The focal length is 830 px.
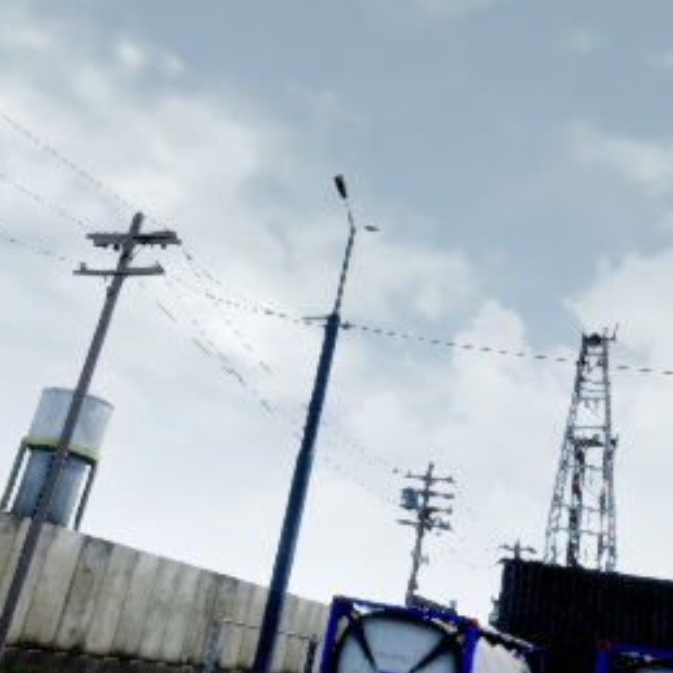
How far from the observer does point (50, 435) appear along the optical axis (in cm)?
4763

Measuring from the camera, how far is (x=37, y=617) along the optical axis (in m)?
21.9

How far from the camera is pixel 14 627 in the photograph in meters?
21.3

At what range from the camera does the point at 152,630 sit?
26162 millimetres

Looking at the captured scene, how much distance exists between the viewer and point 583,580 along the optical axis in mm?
28852

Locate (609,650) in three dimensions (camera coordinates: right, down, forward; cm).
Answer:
(476, 539, 1472)

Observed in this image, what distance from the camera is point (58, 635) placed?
22.6 meters

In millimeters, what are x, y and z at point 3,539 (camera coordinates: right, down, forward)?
(-7994, 4795, 20792)

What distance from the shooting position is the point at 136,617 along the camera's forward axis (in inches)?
1002

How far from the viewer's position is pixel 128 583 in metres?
25.1

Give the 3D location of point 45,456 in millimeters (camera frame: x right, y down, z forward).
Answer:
(-16194, 6466, 47725)

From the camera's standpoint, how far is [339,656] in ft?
54.9
